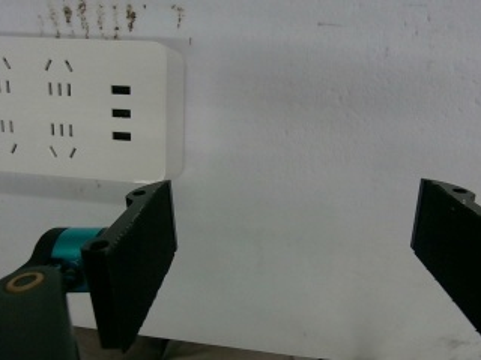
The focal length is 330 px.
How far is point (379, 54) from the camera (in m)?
0.201
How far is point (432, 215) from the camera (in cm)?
10.1
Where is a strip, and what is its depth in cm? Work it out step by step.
Pixel: (53, 108)
Endpoints: (58, 176), (63, 40)
Size in pixels = √((63 − 58)² + (176 − 40)²) = 136 px
Actual size ≈ 8.5 cm
Depth = focal length × actual size ÷ size in pixels = 330 × 8.5 ÷ 136 = 20.6 cm
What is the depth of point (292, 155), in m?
0.219
